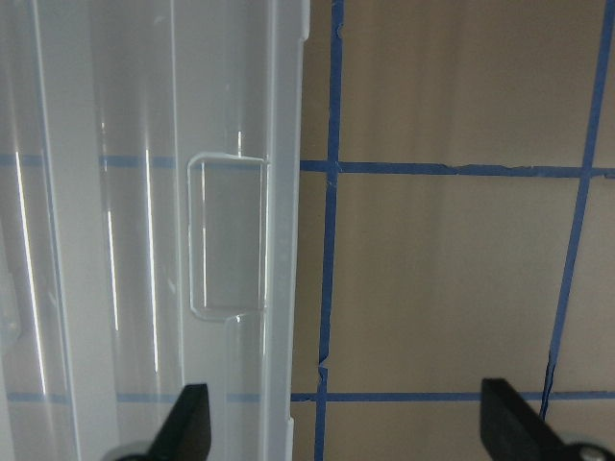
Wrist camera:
- Which one is more distant from the lens: point column 96, row 14 or point column 525, row 350?
- Given point column 96, row 14 and point column 525, row 350, the farther one from the lens is point column 525, row 350.
- How far is point column 542, row 307 from where the picture was taken? (in m)
- Looking through the camera, point column 542, row 307 is about 0.454 m away.
- Is the gap between the camera and point column 562, row 388 smaller than 0.2 m?
- No
- Tell me the distance from the viewpoint to point column 41, row 267. (in m)
- Looking through the camera, point column 41, row 267 is about 0.419 m away.
- Depth estimate for point column 417, row 58, please. (in m)
- The scene depth at point column 417, row 58 is 0.389 m.
- What depth does the camera see point column 528, row 125 at? (in m)
- Relative to the camera, point column 528, row 125 sits at a depth of 0.408 m.
- Taking depth into account, what's the distance between point column 417, row 58 and point column 41, row 267? (in m)
- The Euclidean distance from point column 417, row 58 to point column 41, row 267 measures 0.393 m.
